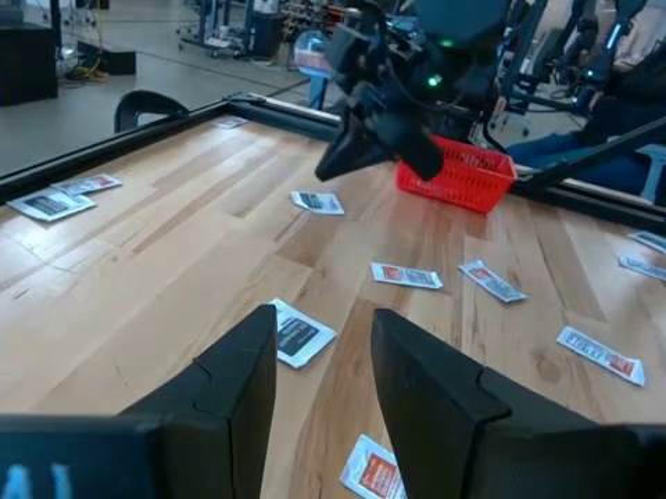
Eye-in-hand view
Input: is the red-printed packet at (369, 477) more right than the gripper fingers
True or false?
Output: True
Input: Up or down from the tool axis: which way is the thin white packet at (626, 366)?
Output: down
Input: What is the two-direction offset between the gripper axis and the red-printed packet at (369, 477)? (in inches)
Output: right by 1.2 and down by 5.4
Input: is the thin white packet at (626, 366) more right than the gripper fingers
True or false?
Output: True
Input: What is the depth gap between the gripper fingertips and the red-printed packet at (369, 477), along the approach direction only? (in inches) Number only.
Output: 3.4
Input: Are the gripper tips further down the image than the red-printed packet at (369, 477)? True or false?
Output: False
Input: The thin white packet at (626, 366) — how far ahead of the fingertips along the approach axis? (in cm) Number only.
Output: 21.2
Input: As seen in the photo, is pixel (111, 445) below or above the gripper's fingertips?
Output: Below
